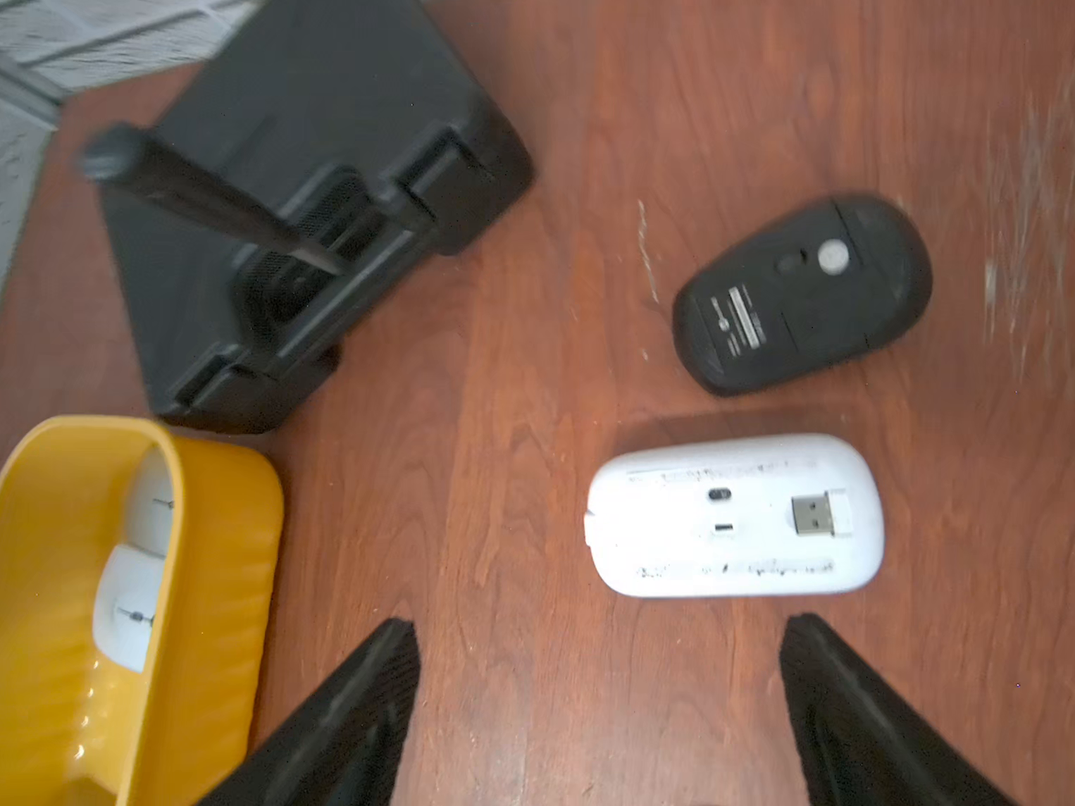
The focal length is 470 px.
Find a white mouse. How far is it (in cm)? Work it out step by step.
Pixel: (745, 516)
Opposite edges: (584, 521), (881, 511)
Apparent size = sqrt((881 - 584)^2 + (521 - 511)^2) = 297 px
Physical size ≈ 11.5 cm
Depth = focal length * physical size / apparent size = 470 * 11.5 / 297 = 18.2 cm
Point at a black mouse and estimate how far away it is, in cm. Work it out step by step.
Pixel: (820, 287)
Opposite edges: (771, 222), (827, 365)
Apparent size = sqrt((827 - 771)^2 + (365 - 222)^2) = 154 px
Physical size ≈ 6.0 cm
Depth = focal length * physical size / apparent size = 470 * 6.0 / 154 = 18.3 cm
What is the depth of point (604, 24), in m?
0.287
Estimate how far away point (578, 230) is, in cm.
26.2
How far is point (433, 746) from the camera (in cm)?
22.9
